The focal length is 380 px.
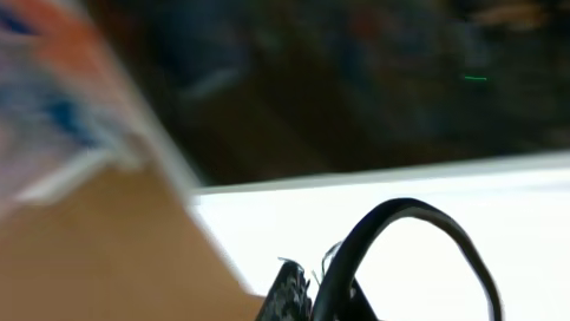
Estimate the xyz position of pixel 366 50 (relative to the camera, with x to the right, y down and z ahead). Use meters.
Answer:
(0.197, -0.266, 0.906)

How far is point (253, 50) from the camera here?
973 millimetres

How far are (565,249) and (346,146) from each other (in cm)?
53.4

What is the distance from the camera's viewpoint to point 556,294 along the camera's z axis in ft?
1.839

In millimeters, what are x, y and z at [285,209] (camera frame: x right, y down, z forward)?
(1, 109, 859)

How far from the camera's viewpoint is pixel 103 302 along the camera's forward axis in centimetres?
91.4

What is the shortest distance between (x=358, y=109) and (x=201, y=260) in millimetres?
601

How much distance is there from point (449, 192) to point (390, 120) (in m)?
0.402

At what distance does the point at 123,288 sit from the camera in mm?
947

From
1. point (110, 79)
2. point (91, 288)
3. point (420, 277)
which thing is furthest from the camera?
point (110, 79)

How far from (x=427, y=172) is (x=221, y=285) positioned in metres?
0.746

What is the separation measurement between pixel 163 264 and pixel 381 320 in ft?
1.854

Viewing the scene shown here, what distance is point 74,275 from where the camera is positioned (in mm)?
881

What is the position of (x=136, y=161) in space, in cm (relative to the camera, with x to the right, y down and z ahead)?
(-37.5, 0.1, 99.8)

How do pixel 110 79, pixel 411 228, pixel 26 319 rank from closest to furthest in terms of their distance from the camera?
pixel 411 228, pixel 26 319, pixel 110 79

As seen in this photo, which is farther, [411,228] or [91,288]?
[91,288]

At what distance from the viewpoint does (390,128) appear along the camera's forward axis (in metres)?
0.954

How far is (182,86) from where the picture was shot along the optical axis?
1.064 meters

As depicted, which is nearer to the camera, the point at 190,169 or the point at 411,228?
the point at 411,228

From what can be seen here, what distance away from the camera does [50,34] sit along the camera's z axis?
0.894m

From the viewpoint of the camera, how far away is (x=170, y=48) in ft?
3.376

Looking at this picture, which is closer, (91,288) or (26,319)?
(26,319)

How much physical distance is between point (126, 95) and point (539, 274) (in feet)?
3.177
